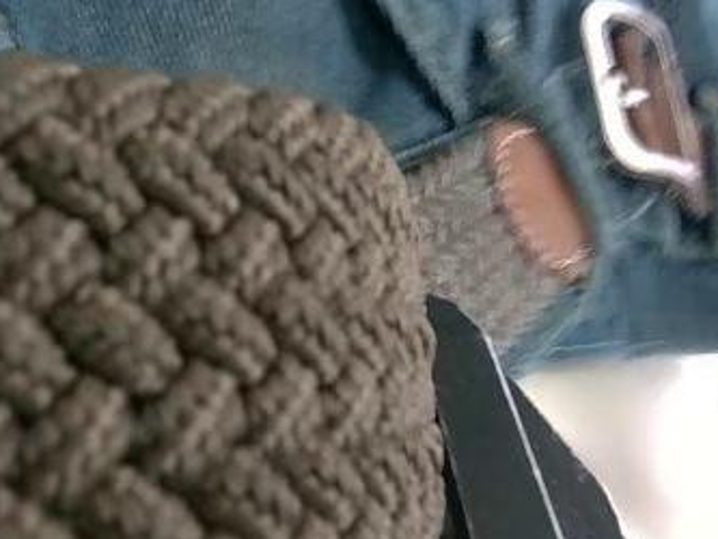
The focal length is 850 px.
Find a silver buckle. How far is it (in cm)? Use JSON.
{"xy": [604, 14], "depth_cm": 18.9}
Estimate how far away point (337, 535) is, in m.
0.054
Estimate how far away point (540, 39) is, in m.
0.172
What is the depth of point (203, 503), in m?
0.052
